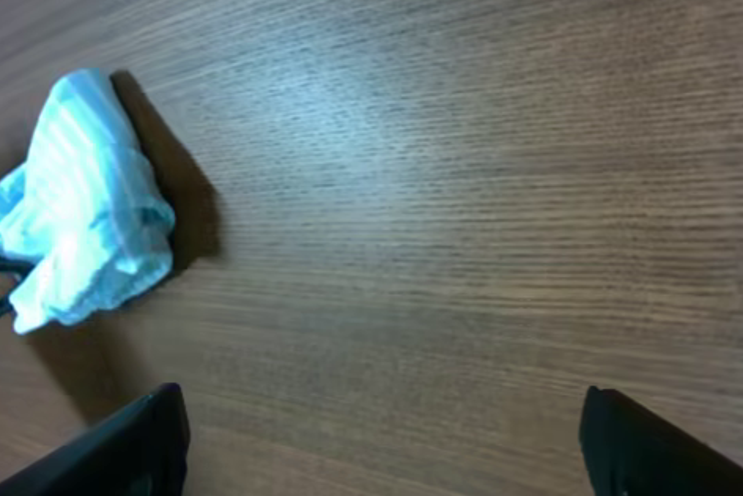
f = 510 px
Question: how much distance between gripper fingers and the garment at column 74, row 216
Answer in metres. Just the number.
Answer: 0.234

